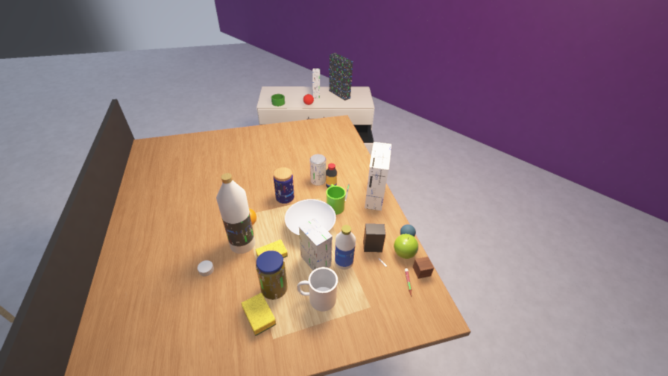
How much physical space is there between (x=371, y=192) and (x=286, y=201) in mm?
336

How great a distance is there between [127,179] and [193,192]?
1.021 ft

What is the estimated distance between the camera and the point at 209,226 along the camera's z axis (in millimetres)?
1255

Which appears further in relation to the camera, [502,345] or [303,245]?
[502,345]

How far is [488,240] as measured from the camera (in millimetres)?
2310

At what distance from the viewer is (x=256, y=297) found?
101.2cm

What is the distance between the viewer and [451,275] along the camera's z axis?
6.876 feet

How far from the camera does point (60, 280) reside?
91.5 cm

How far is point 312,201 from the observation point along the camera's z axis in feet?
4.258

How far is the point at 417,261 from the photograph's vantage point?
110.6 centimetres

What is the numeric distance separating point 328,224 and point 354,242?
8.21 inches

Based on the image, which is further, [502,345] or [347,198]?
[502,345]

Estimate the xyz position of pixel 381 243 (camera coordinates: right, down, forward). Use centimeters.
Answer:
(16.1, 18.9, 115.3)

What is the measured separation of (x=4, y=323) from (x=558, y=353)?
9.586 ft

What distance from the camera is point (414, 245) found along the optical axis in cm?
112.6

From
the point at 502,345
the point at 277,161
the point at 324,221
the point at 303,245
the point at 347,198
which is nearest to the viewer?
the point at 303,245

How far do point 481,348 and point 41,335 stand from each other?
182.4cm

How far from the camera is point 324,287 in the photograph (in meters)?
1.074

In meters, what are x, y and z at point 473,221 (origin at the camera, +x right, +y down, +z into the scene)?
(1.003, 0.243, 2.435)

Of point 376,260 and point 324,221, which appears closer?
point 376,260

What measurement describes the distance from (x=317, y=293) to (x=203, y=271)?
0.396m

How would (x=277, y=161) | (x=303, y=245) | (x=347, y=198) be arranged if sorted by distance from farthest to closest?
(x=277, y=161) → (x=347, y=198) → (x=303, y=245)

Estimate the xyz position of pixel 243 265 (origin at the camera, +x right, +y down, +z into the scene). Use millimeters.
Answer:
(-302, 260, 1131)
